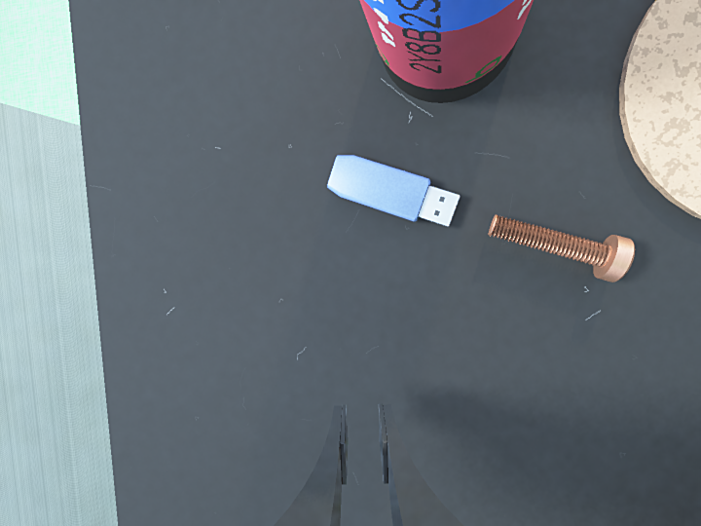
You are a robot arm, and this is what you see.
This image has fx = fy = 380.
<question>Looking at this photo, what's the depth of the spot at x=198, y=348 (millimetres)? Use a full sentence.</question>
<answer>The camera is separated from the spot at x=198, y=348 by 178 millimeters.</answer>
<question>Please determine how far apart the spot at x=198, y=348 and the USB stick at x=391, y=190 are. In millimetres, please. Use a full sentence.</question>
<answer>The spot at x=198, y=348 and the USB stick at x=391, y=190 sit about 114 millimeters from each other.</answer>
<question>What is the distance between the bolt at x=602, y=256 and the spot at x=248, y=4, measured point to point (millimetres)? Use a full sentence.</question>
<answer>The distance separating the bolt at x=602, y=256 and the spot at x=248, y=4 is roughly 165 millimeters.</answer>
<question>How far would I have to move to get from the spot at x=158, y=474 to the spot at x=637, y=409 in a straight line (millimetres)? Use a full sentence.</question>
<answer>From the spot at x=158, y=474 to the spot at x=637, y=409 it is 210 millimeters.</answer>
<question>Looking at this photo, what's the depth of the bolt at x=602, y=256 (millimetres)? Use a full sentence.</question>
<answer>Looking through the camera, the bolt at x=602, y=256 is about 125 millimeters away.</answer>
<question>Estimate depth: the USB stick at x=391, y=190. In millimetres, please. Use a full sentence.</question>
<answer>The range from the camera to the USB stick at x=391, y=190 is 142 millimeters.</answer>
